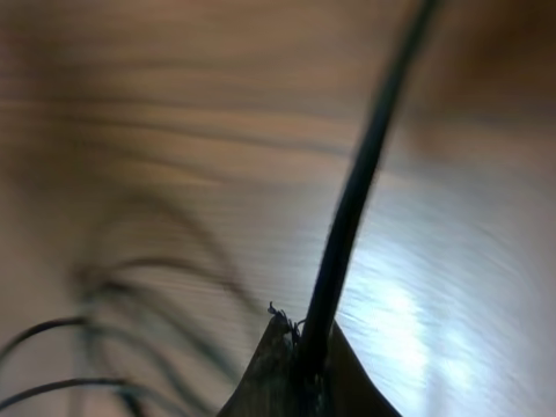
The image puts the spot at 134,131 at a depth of 19.0 cm.
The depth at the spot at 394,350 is 16.4 cm.
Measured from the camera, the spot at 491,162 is 12.3 cm away.
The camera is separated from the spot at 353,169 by 14.5 cm.
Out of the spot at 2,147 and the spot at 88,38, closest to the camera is the spot at 88,38.
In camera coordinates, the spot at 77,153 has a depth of 21.4 cm.
